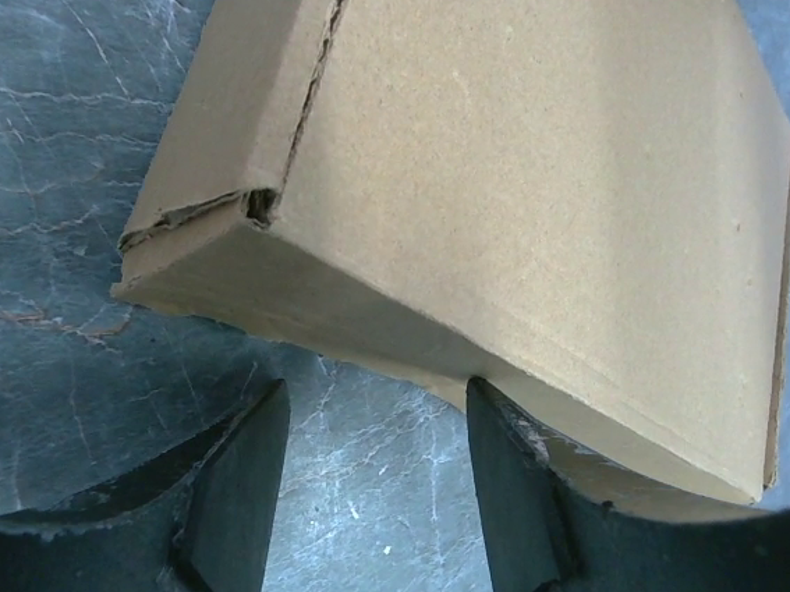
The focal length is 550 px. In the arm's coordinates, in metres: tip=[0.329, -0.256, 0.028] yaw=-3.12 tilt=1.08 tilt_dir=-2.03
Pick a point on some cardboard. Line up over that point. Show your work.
Cardboard: pixel (524, 191)
Spot straight below the gripper: (326, 389)
Offset right in the picture ≈ 0.010 m
Offset up in the picture ≈ 0.049 m
Picture right, in the arm's axes = (cos(yaw), sin(yaw)) = (cos(-3.12), sin(-3.12)) = (-1.000, -0.022)
Picture up, in the arm's axes = (-sin(yaw), cos(yaw)) = (0.022, -1.000)
Move = offset right × picture right + offset up × picture up = 0.010 × (-1.000, -0.022) + 0.049 × (0.022, -1.000) = (-0.009, -0.049) m
Target = tip + move = (0.329, -0.256) + (-0.009, -0.049) = (0.320, -0.305) m
Distance to move = √((-0.009)² + (-0.049)²) = 0.050 m
Lined up before the move (within 0.02 m)? 0.050 ≥ 0.02, so no
